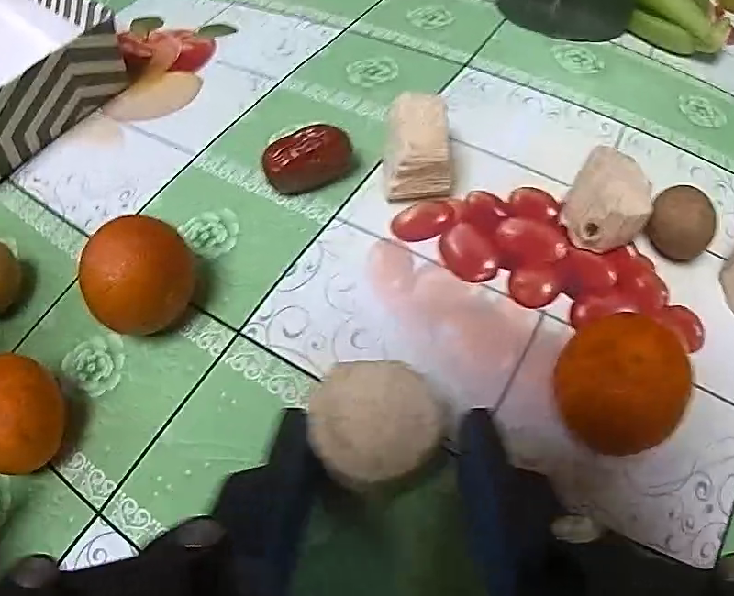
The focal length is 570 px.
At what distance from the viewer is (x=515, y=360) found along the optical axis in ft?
0.462

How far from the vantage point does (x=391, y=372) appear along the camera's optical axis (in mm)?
122

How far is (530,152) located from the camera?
0.183m

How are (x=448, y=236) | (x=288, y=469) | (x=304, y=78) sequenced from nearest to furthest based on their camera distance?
(x=288, y=469) < (x=448, y=236) < (x=304, y=78)

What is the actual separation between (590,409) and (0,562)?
0.486 feet

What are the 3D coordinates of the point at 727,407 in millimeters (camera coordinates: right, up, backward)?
(97, -31, -129)

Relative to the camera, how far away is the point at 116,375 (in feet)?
0.467

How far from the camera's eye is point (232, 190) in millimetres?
178

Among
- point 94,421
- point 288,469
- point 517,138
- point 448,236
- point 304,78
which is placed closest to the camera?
point 288,469

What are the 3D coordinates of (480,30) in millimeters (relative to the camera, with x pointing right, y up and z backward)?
(50, 119, -229)

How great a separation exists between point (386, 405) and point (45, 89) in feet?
0.577

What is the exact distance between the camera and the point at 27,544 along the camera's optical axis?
0.114 metres

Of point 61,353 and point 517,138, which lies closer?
point 61,353

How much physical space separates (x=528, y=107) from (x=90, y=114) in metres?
0.177

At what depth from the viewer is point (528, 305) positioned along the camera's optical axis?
150 millimetres

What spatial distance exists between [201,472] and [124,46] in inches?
8.41

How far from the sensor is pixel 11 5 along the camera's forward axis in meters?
0.255

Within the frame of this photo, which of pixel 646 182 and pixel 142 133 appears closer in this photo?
pixel 646 182

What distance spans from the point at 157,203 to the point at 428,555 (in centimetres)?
13.6

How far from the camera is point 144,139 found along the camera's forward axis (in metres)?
0.196

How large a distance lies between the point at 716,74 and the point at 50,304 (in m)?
0.291

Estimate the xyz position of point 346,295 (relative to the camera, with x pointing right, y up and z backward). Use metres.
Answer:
(-0.006, 0.001, -0.154)

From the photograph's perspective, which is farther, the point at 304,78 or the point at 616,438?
the point at 304,78
